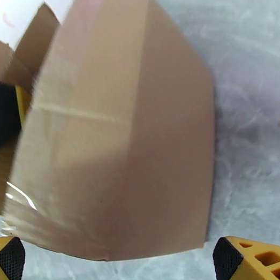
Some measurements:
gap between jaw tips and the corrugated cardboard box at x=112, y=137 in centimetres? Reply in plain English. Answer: The distance from the fingertips to the corrugated cardboard box at x=112, y=137 is 7.3 cm.
